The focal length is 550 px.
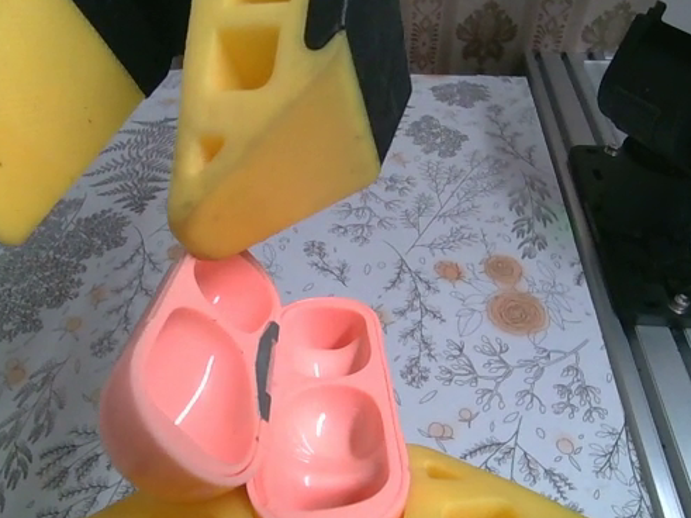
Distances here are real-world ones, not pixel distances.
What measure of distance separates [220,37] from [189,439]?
6.0 cm

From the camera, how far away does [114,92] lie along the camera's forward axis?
134 millimetres

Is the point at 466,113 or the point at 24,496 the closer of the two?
the point at 24,496

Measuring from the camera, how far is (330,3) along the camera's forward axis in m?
0.079

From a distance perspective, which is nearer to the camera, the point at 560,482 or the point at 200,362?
the point at 200,362

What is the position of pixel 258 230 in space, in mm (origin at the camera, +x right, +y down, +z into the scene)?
(-15, -5, 94)

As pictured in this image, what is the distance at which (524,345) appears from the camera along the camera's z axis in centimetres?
35.2

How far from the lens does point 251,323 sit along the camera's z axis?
0.095m

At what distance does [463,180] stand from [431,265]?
0.361ft

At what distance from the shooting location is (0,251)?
16.49 inches

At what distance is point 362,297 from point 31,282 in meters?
0.245

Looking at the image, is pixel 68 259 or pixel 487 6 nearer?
pixel 68 259

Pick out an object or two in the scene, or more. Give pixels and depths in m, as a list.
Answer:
- charging case [286, 428]: 0.077 m

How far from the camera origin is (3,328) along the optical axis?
1.189ft

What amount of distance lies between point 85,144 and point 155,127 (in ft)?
1.511

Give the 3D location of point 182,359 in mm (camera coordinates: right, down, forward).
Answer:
(-21, 13, 70)

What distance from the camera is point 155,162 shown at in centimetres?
50.6

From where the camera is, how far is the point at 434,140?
52.6 cm
